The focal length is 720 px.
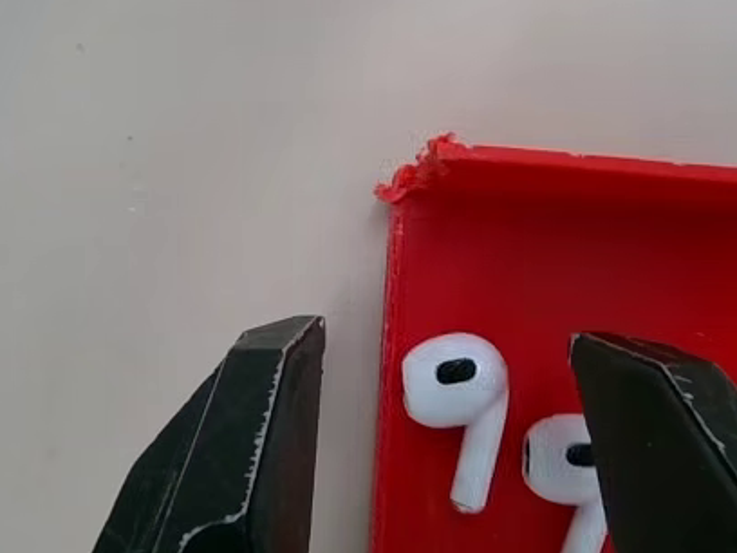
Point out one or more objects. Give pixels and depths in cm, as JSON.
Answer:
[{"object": "earbud", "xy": [452, 393], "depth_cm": 10.8}]

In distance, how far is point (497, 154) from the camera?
9.4cm

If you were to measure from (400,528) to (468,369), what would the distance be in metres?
0.03

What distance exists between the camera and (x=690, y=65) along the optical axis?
122 mm

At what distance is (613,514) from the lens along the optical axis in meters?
0.09

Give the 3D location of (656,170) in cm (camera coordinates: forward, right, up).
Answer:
(9.4, 3.8, 1.4)

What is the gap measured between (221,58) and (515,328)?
66 millimetres

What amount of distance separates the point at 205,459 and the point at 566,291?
0.236 feet

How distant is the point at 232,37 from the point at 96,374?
0.06 m

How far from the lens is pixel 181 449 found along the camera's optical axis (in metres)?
0.07

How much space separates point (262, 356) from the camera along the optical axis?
0.08 m

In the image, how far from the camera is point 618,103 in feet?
0.40

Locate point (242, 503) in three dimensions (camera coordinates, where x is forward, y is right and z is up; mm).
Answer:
(61, -11, -19)

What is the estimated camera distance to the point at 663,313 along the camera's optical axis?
0.12 m

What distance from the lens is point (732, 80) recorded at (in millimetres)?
122
